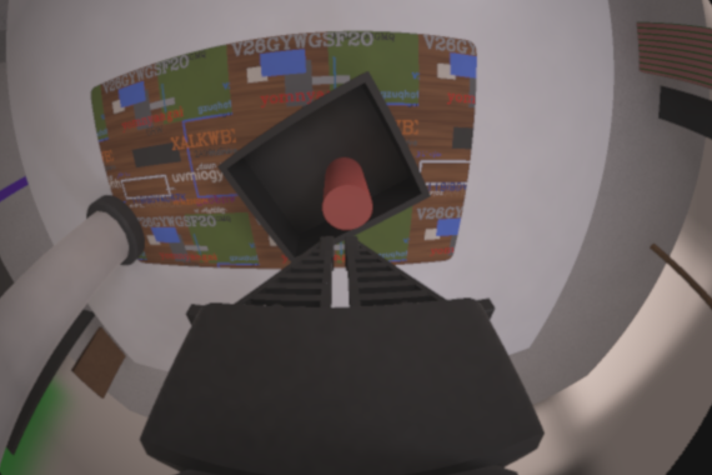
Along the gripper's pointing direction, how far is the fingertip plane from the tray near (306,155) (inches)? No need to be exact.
Roughly 4 inches

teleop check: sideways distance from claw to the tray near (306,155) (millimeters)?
26 millimeters to the left

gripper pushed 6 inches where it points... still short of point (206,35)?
No

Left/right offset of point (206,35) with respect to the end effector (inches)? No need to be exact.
4 inches to the left

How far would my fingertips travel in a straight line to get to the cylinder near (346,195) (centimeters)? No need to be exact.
Roughly 4 centimeters

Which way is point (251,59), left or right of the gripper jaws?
Left

